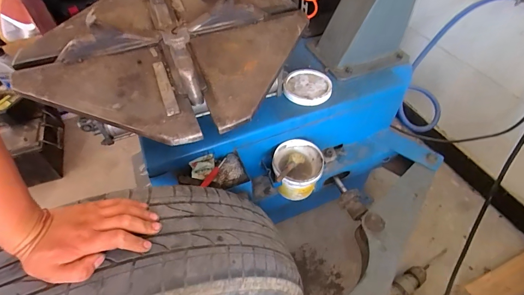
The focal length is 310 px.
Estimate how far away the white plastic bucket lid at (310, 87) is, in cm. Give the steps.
Endpoints: (282, 86), (332, 86)
Real size ≈ 13.1 cm
Apparent size = 332 − 282 = 50 px
Distance = focal length × real size / apparent size = 310 × 13.1 / 50 = 81.2 cm
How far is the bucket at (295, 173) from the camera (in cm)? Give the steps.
Endpoints: (298, 138), (298, 200)
Real size ≈ 15.8 cm
Apparent size = 200 − 138 = 62 px
Distance = focal length × real size / apparent size = 310 × 15.8 / 62 = 79.0 cm
